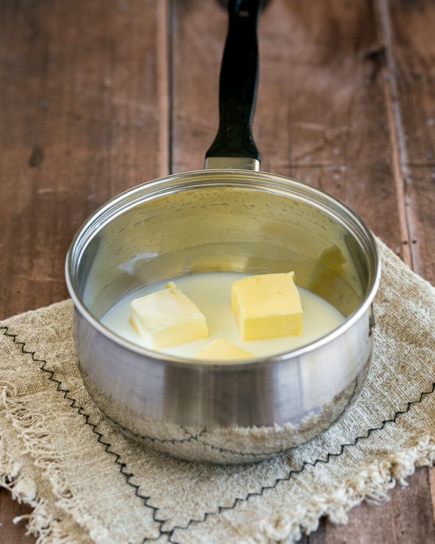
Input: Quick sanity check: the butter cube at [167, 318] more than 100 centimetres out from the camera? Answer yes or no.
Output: No
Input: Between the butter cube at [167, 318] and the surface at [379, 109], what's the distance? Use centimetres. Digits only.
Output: 32.6
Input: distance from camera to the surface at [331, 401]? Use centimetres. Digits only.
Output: 56.1
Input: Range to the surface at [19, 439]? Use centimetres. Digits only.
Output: 59.1
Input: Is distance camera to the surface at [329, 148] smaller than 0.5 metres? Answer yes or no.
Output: No
